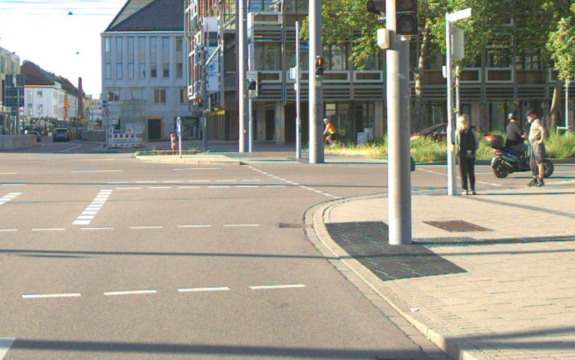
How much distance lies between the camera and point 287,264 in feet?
32.1

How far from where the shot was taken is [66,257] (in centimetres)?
1002

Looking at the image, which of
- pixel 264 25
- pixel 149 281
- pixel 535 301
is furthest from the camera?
pixel 264 25

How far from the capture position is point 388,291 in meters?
8.48

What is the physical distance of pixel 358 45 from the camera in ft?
206

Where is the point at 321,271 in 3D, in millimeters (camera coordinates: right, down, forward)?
(339, 885, 9534)

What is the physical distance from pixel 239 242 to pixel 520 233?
377cm

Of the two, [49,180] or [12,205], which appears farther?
[49,180]

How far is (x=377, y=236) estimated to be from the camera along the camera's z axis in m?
12.1

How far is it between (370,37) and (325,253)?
57495 mm

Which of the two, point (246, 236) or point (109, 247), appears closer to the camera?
point (109, 247)

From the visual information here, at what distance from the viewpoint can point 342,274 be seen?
9329 mm

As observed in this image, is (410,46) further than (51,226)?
Yes

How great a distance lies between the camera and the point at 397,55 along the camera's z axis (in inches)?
2930

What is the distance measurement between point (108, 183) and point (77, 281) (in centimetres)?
1334

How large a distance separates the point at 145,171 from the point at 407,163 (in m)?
8.44

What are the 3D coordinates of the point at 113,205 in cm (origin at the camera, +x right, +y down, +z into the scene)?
(-311, 44, 1624)

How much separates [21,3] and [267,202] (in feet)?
62.6

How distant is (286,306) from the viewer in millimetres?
7794

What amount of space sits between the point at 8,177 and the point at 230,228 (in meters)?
12.6

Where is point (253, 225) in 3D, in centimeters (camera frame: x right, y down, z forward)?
(-50, 63, 1340)

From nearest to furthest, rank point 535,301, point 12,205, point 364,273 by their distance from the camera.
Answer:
point 535,301 → point 364,273 → point 12,205

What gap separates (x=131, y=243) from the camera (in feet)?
37.1
